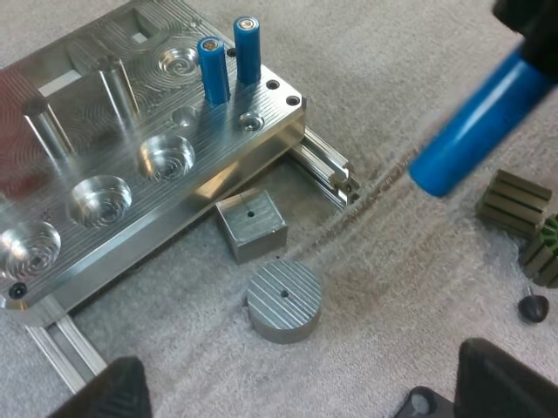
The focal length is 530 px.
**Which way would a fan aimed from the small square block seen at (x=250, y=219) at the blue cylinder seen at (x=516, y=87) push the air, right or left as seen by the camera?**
right

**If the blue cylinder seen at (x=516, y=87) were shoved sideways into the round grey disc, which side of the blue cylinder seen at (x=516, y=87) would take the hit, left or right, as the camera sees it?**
left

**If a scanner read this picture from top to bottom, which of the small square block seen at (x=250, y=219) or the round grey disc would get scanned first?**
the small square block

